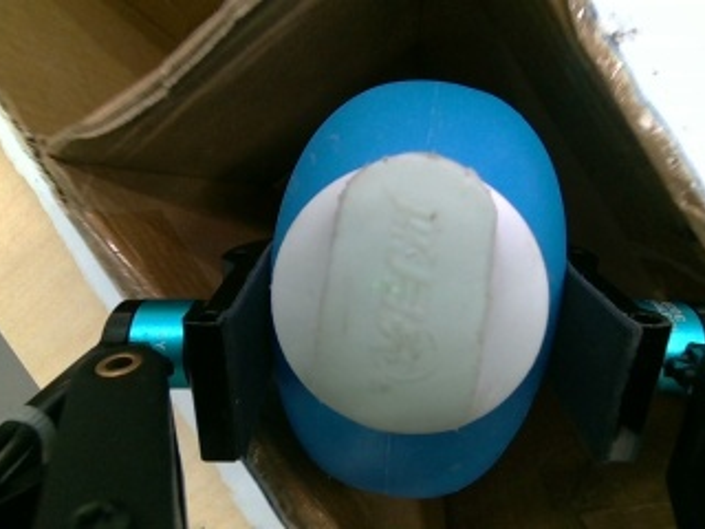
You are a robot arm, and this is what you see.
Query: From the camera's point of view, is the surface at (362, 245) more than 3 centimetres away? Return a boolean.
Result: true
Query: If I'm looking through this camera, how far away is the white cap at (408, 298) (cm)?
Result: around 7.1 centimetres
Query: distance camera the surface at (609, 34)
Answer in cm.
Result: around 22.8 centimetres
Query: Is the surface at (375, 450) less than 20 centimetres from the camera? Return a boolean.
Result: true
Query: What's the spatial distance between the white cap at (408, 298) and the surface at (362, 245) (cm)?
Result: around 1.0 centimetres
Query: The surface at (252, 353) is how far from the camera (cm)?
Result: around 8.4 centimetres
